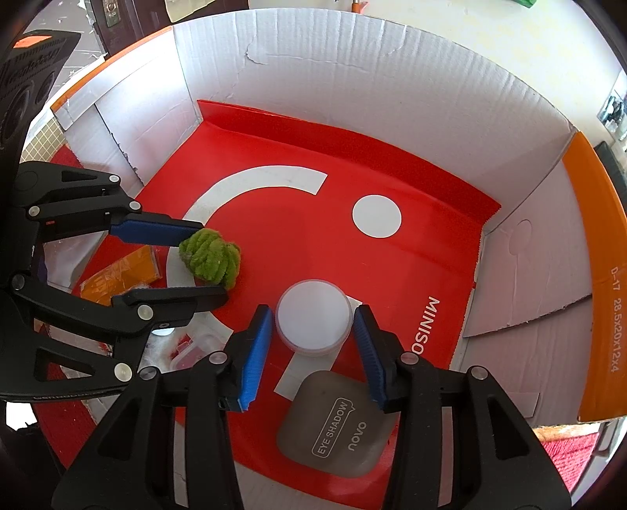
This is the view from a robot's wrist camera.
Give me the range from the camera to the grey eye-shadow case at (337, 424). Answer in millimeters. Roughly is fine. Number only.
=> 82
At what distance from the camera does the box walls at (392, 79) appear? Answer in millimeters. Roughly is fine. Number only.
=> 101
Which is closer to where the photo was taken from, the liner at (314, 157) or the white round jar at (314, 318)?
=> white round jar
